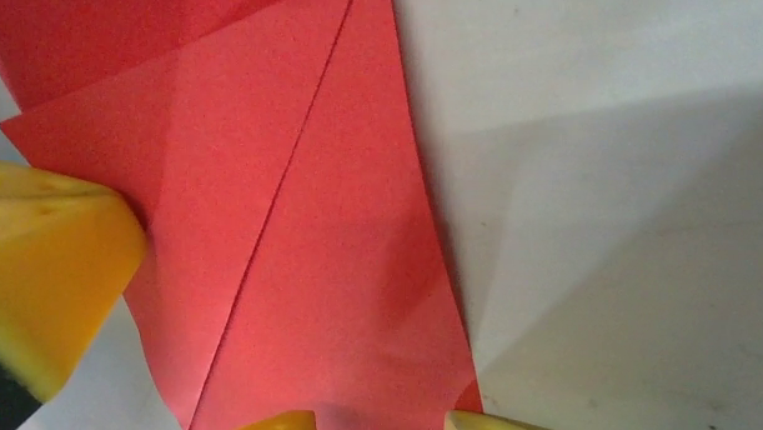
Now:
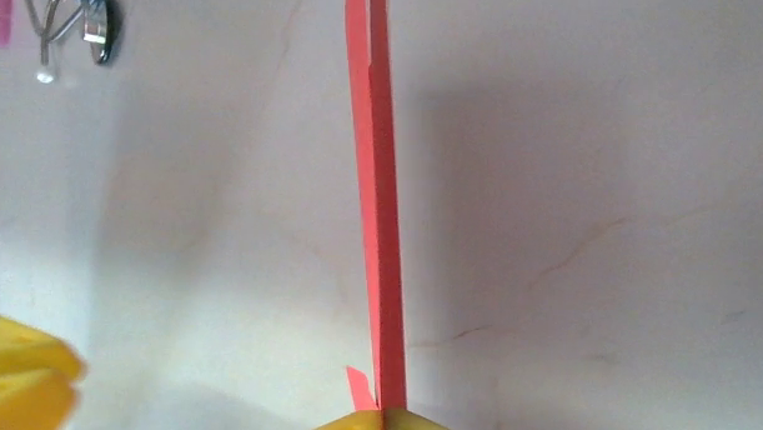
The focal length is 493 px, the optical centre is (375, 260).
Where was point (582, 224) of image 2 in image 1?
out of view
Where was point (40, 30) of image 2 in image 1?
out of view
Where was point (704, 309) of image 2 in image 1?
out of view
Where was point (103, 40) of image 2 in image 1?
out of view
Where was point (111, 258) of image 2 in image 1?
out of view
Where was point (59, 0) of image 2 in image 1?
out of view
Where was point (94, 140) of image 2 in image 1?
out of view
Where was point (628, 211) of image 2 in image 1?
out of view
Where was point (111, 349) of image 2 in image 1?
out of view
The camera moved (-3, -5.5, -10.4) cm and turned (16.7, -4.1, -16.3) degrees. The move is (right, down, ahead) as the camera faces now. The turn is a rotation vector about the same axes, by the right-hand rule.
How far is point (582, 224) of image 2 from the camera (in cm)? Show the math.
Match in image 1: out of view, so can't triangulate
Depth ≈ 15.4 cm
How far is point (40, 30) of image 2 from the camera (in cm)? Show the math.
Match in image 1: out of view, so can't triangulate
Depth ≈ 40.0 cm
